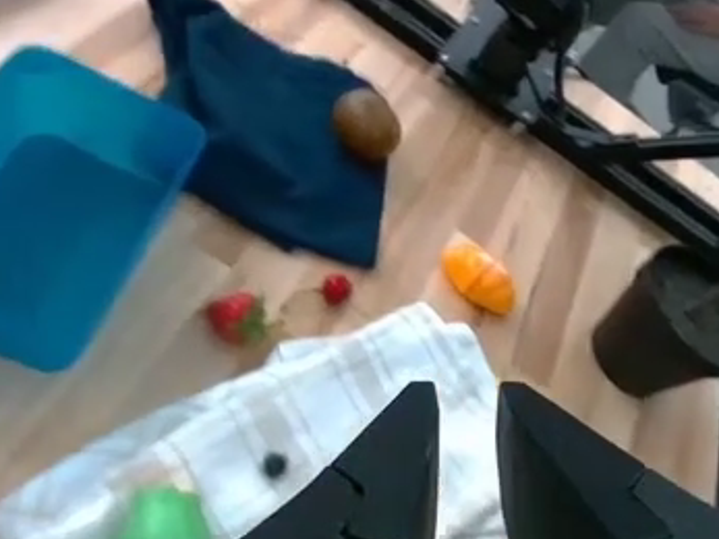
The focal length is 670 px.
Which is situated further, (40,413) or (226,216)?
(226,216)

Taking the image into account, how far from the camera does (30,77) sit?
45.8cm

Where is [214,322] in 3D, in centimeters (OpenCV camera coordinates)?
(-9.6, 3.6, 45.9)

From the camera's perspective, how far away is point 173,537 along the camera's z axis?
1.056ft

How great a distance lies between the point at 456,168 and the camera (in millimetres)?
658

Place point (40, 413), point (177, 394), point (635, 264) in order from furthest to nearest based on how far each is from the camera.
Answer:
point (635, 264)
point (177, 394)
point (40, 413)

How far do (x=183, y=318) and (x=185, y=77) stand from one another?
206 mm

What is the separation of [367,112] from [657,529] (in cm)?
55.2

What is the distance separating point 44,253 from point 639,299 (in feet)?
1.435

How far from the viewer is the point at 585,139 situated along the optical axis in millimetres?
728

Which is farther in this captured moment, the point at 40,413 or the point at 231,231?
the point at 231,231

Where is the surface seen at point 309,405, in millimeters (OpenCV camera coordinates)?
(-31, 87, 428)

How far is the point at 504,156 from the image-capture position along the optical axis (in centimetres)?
70.1

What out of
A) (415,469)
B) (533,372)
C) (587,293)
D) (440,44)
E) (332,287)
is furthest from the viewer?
(440,44)

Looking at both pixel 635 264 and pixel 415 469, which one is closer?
pixel 415 469

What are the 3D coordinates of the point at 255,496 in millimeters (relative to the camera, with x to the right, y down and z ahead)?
(-58, 130, 384)

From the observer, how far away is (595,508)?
0.208 ft

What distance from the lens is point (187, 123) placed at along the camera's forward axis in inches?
18.22

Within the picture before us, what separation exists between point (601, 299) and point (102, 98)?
1.522 feet

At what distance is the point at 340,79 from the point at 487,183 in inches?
6.82

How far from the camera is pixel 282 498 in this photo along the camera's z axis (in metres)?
0.392

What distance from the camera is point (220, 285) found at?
0.482m

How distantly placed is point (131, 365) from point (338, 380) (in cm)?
12.9
